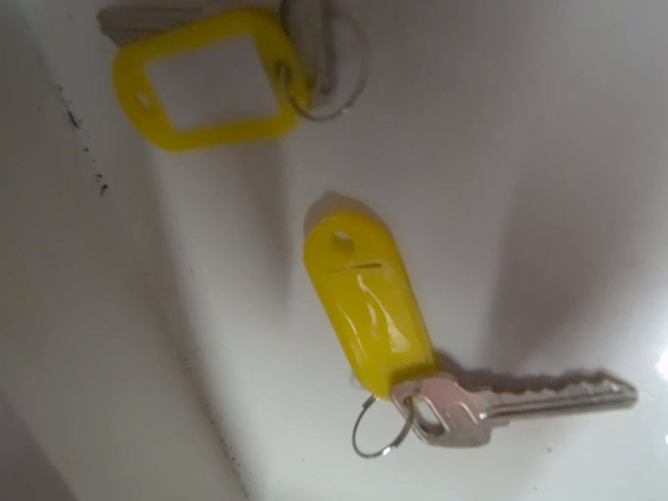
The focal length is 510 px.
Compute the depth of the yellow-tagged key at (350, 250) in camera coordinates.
10.8 cm
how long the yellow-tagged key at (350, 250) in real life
4.2 cm
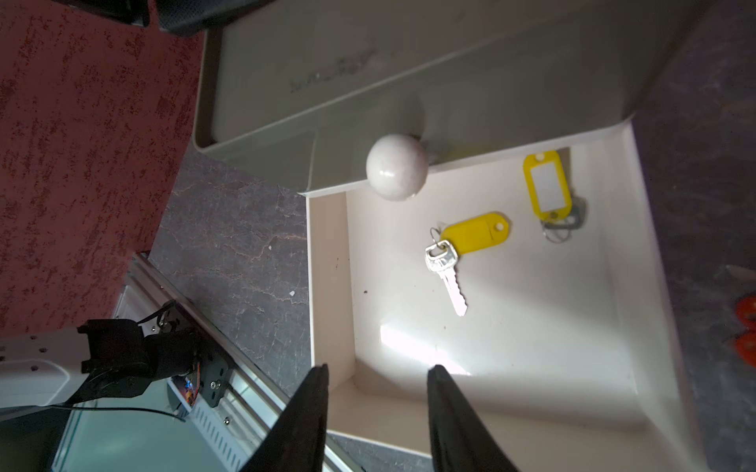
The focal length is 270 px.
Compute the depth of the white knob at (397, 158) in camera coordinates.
11.3 cm
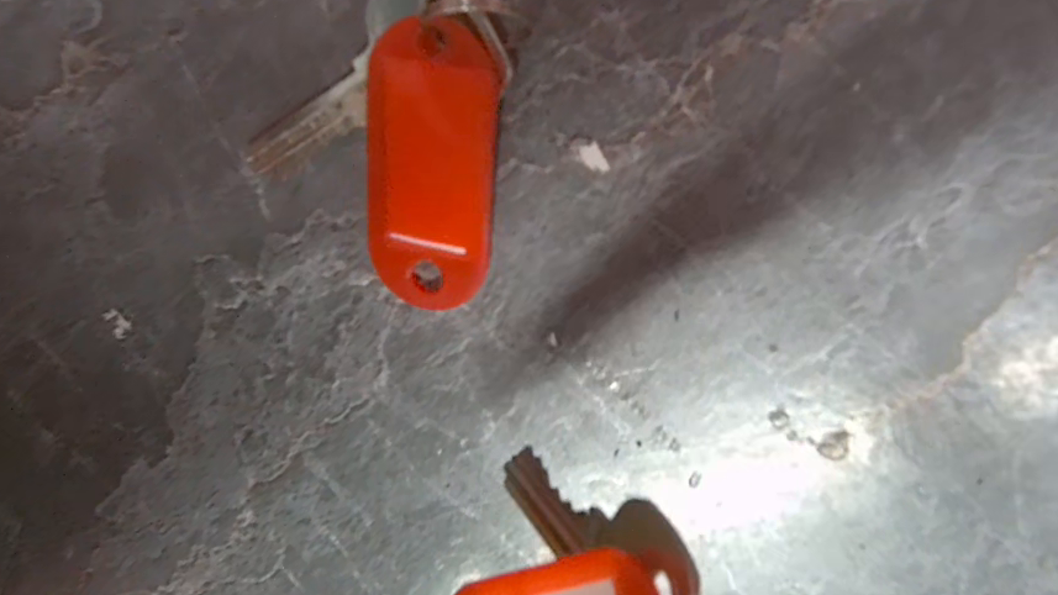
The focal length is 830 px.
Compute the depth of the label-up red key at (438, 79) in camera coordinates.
13.5 cm
